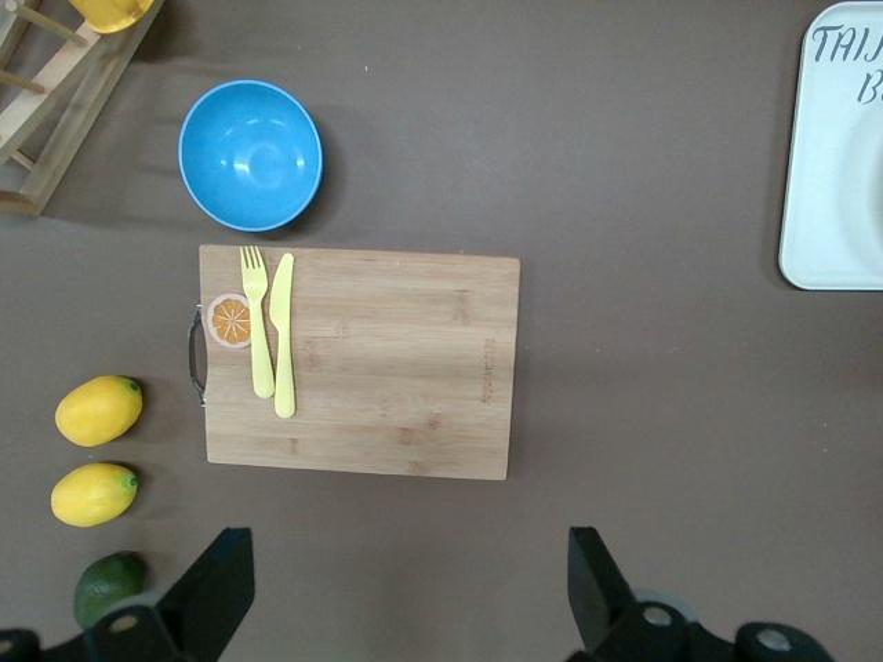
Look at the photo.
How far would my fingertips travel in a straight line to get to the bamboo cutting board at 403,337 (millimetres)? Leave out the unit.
389
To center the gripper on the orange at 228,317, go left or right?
left
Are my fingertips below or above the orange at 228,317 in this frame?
below
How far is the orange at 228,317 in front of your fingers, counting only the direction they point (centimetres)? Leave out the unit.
38.6
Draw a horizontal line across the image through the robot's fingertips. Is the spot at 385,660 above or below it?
below
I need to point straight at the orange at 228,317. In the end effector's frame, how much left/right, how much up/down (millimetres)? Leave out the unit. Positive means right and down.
-213, -48
